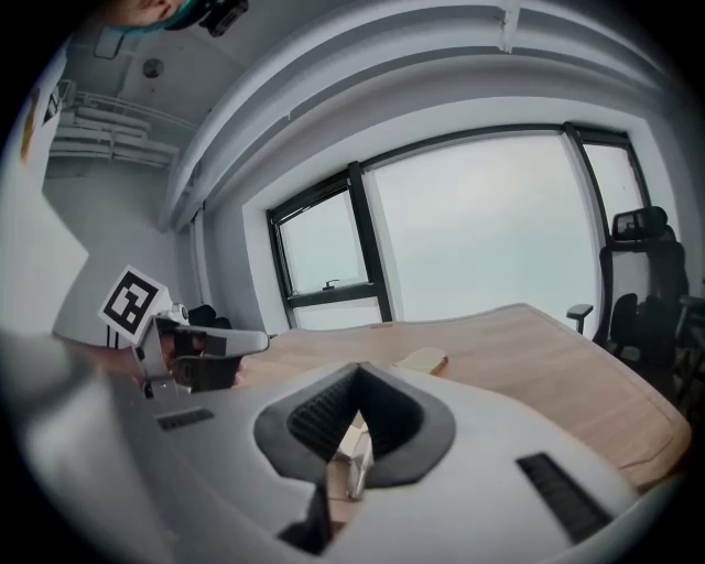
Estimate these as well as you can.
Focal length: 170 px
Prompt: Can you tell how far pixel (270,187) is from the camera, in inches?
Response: 42.1

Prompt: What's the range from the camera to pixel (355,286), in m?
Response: 1.182

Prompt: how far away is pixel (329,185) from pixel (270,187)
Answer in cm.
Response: 45.0

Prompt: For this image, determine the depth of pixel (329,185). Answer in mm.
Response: 1157

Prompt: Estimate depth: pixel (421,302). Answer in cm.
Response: 107.6

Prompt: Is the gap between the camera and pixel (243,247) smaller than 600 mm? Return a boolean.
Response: false

